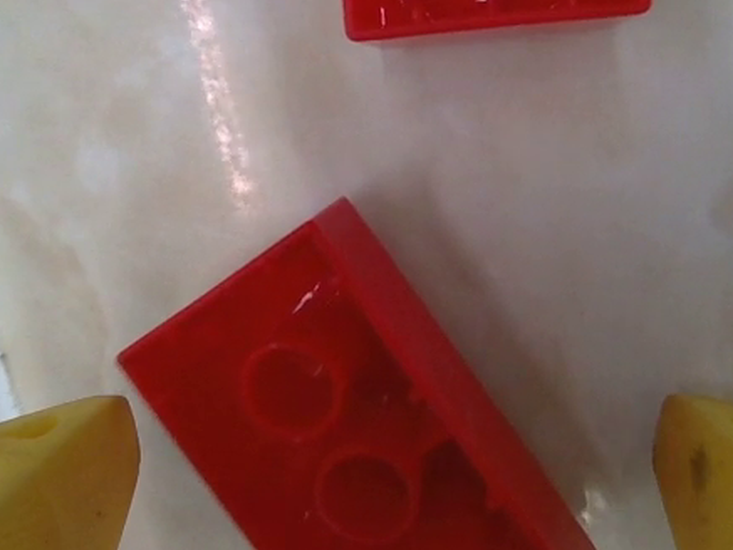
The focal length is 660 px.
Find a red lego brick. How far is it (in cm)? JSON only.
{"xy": [309, 384], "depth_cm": 8.1}
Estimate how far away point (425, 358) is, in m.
0.080
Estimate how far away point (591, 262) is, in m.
0.093
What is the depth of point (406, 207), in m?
0.096
